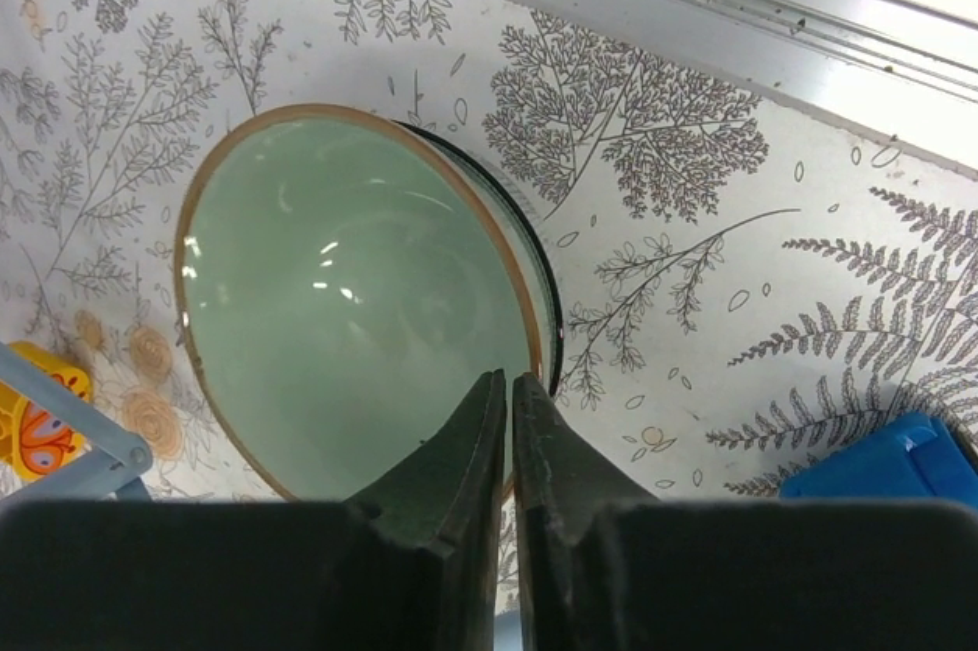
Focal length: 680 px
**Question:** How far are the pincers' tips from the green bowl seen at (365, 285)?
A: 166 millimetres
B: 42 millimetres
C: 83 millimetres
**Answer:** C

